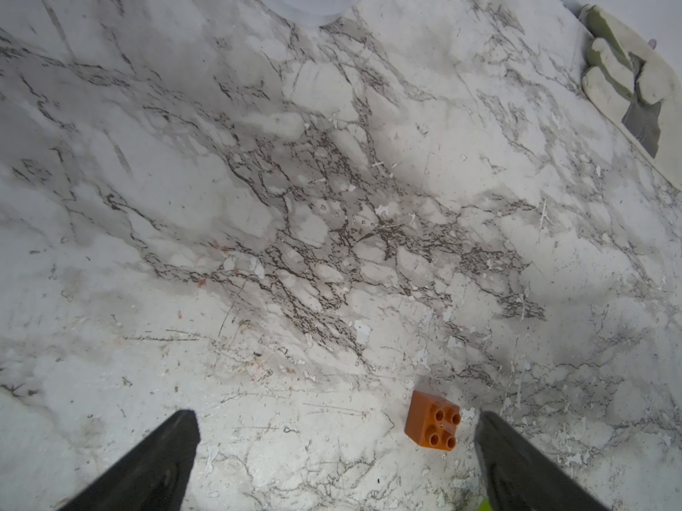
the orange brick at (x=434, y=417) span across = 3.6 cm
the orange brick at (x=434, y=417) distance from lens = 20.7 cm
